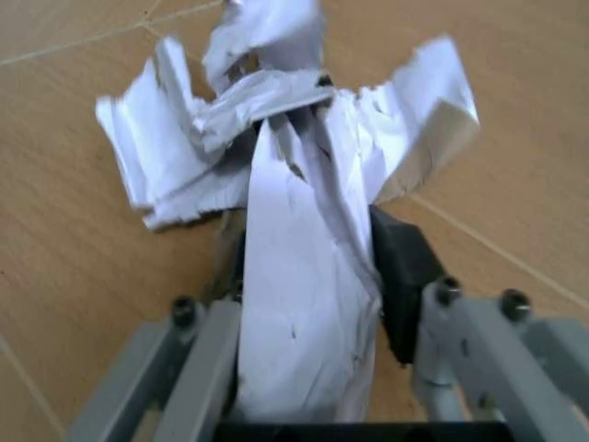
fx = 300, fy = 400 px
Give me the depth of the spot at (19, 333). The camera is 12.5 centimeters from the spot at (19, 333).
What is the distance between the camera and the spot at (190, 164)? That's 14.8 centimeters.
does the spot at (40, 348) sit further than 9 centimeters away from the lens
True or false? true
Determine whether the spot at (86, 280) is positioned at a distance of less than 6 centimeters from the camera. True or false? false
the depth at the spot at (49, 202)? Maybe 14.5 centimeters.
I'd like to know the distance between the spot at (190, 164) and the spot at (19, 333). The distance is about 9.0 centimeters.
